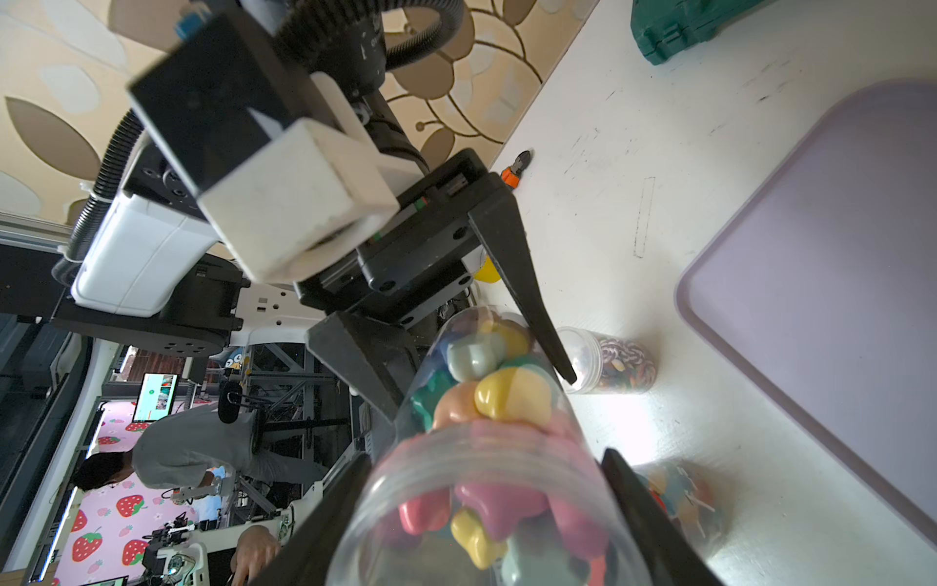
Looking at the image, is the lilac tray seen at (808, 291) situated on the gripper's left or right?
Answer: right
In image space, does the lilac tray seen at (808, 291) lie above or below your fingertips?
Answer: above
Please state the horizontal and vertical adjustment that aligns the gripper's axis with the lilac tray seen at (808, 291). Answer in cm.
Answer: right: 25.6 centimetres and down: 2.9 centimetres
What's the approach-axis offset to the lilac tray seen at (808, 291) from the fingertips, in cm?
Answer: approx. 16.5 centimetres
